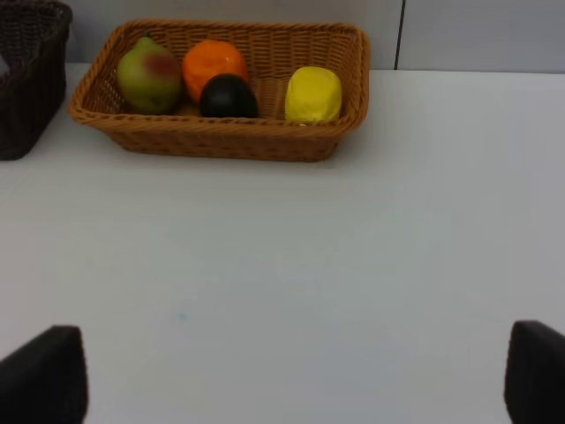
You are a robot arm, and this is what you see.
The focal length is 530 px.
The estimated length of the orange-tan basket seen at (x=221, y=137) is 11.5 inches.
The direct distance between the orange-tan basket seen at (x=221, y=137) and the dark basket seen at (x=31, y=79) works out to 8.0 inches.
From the look of it, the dark basket seen at (x=31, y=79) is 21.3 inches from the camera.
